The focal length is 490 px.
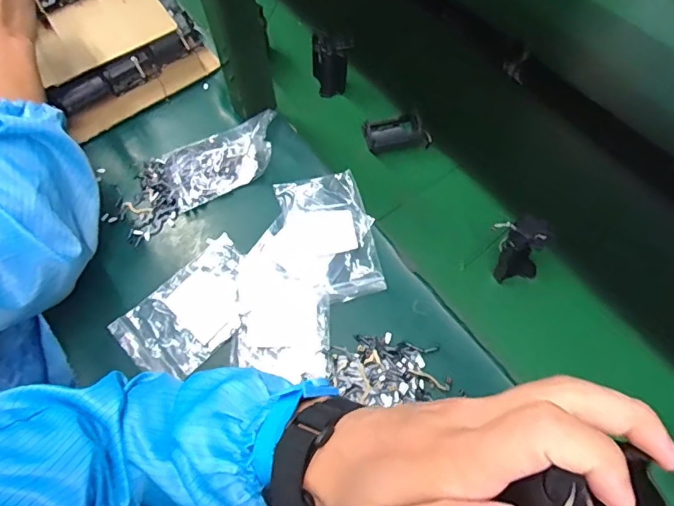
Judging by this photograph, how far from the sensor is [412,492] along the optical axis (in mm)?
204

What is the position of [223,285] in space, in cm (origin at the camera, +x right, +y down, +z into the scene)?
(-12.0, 3.4, 52.0)

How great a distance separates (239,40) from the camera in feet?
1.660

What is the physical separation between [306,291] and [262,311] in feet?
0.161

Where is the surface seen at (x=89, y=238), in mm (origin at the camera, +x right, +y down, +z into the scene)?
(-261, -16, 516)

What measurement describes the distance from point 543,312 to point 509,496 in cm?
35.0

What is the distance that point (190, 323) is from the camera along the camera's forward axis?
51.0 cm

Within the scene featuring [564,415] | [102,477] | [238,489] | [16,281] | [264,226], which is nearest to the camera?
[564,415]

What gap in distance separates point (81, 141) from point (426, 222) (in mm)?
457

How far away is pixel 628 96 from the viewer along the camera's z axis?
3.496 ft

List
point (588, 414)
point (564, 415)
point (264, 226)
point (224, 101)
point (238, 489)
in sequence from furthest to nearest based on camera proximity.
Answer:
point (224, 101)
point (264, 226)
point (238, 489)
point (588, 414)
point (564, 415)

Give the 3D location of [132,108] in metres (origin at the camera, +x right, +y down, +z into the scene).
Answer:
(-0.275, -0.194, 0.648)

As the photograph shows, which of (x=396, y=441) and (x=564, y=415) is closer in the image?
(x=564, y=415)

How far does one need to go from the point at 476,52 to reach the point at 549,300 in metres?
0.381

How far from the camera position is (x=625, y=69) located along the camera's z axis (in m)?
1.046

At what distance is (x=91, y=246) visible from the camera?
0.523 m

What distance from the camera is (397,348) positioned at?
18.99 inches

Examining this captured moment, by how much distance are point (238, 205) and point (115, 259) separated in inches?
5.92

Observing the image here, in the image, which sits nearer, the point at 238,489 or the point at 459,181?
the point at 238,489

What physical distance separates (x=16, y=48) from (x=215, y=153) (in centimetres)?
21.9

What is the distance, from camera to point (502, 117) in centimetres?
72.5

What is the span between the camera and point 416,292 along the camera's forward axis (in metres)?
0.506

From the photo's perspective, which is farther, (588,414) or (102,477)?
(102,477)
